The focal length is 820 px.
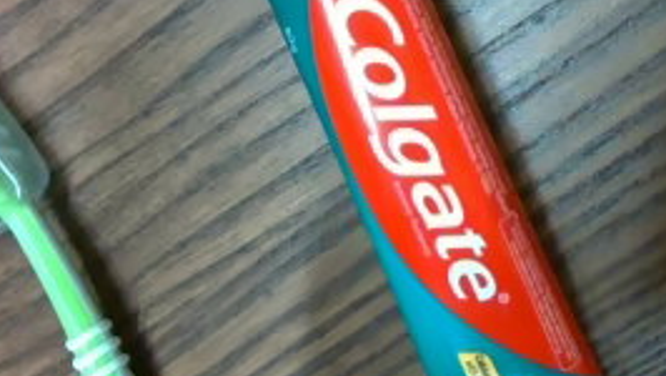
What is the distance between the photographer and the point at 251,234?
5.72 inches

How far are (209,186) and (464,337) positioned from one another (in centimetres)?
5.3

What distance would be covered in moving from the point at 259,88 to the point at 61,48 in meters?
0.04

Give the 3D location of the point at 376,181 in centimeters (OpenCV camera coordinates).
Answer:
(0.7, -0.1, 11.7)

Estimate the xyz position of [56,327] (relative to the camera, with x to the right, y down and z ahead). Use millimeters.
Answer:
(-50, 26, 162)

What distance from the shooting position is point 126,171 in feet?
0.49

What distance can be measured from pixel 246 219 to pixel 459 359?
0.05 meters

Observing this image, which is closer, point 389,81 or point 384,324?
point 389,81

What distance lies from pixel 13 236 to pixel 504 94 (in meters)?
0.09

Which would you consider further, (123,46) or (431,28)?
(123,46)

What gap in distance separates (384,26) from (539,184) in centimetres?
3.7

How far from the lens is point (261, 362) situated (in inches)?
5.87

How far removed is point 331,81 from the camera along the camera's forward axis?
0.12 metres

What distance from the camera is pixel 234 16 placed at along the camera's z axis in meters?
0.14

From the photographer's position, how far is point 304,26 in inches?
4.57

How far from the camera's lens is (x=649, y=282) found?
124 mm

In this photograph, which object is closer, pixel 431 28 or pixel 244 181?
pixel 431 28

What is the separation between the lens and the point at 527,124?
126 millimetres

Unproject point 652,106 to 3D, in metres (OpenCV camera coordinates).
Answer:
(0.049, -0.013, 0.120)

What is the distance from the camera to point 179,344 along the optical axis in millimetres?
154
